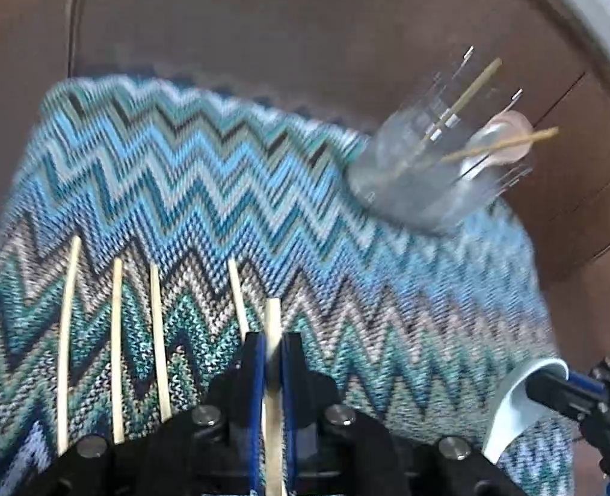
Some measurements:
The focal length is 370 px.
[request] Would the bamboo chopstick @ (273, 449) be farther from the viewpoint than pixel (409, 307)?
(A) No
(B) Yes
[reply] A
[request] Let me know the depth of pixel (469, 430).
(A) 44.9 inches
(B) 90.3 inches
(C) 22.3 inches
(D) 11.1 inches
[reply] D
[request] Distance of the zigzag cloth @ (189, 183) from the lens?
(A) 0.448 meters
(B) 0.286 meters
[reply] B
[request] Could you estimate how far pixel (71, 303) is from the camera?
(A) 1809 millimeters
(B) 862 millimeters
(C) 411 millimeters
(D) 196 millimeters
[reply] D
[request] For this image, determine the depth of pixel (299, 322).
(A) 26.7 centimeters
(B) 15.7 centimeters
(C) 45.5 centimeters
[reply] A
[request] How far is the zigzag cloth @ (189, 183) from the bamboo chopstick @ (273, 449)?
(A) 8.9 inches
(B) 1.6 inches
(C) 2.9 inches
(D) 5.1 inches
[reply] A
